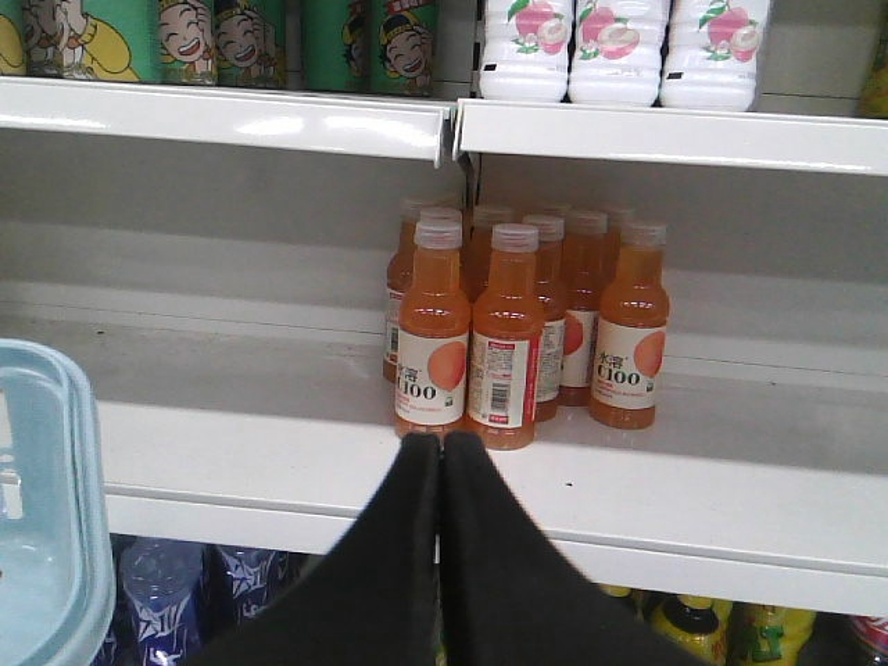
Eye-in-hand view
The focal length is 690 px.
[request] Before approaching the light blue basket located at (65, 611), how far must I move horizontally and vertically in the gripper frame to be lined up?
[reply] Left by 150 millimetres, down by 142 millimetres.
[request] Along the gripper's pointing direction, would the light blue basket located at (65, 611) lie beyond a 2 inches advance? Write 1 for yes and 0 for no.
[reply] 1
